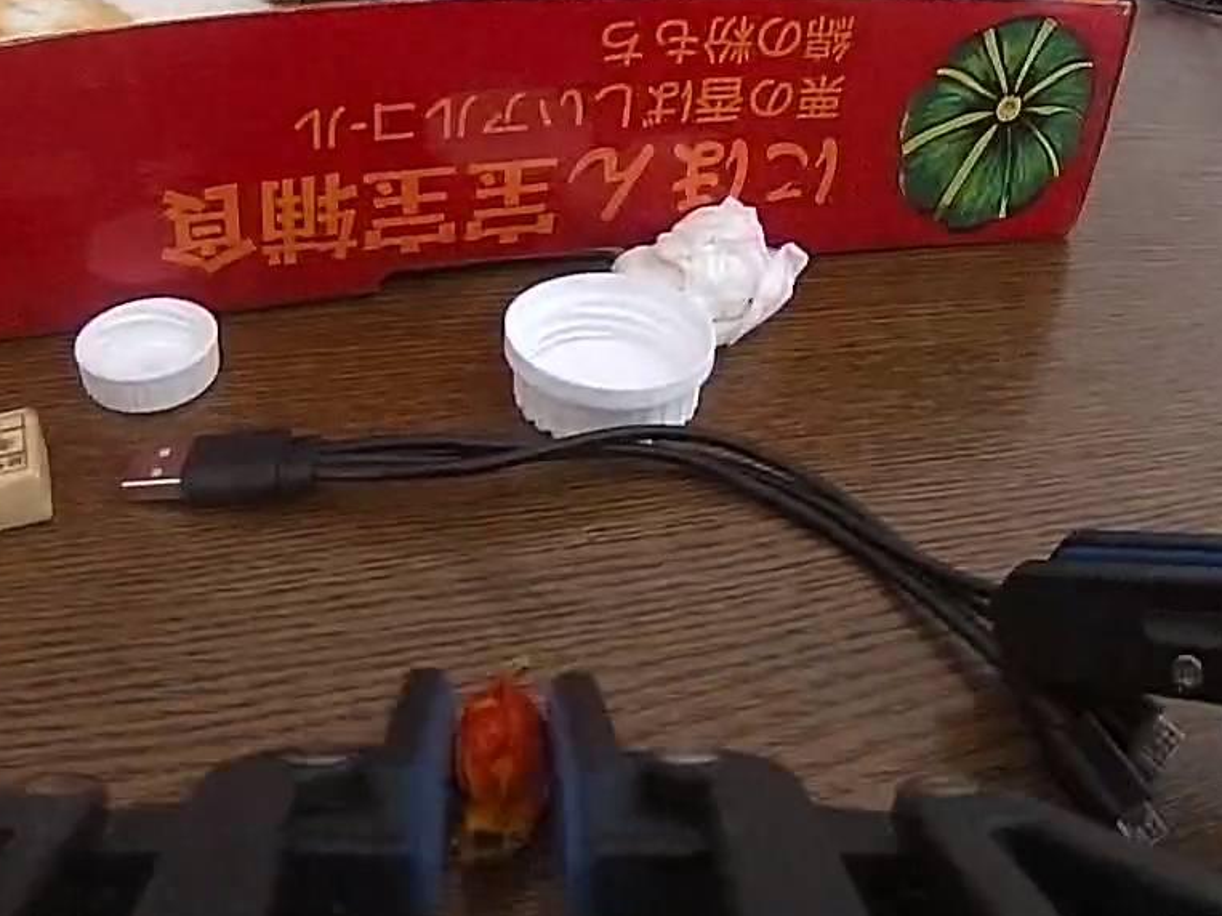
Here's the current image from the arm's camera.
If the image were flipped top to bottom before planning, on which side, right or left, would the small white cap at (149, 353) appear?
[A] right
[B] left
Answer: B
If the image centre were the origin and the x-axis pointed left, would the small white cap at (149, 353)'s x value be positive or negative?
[A] negative
[B] positive
Answer: B
If the left and right halves of the photo were swapped, would the part of the red cardboard box at (415, 172) end up in the right half?
[A] yes
[B] no
Answer: A
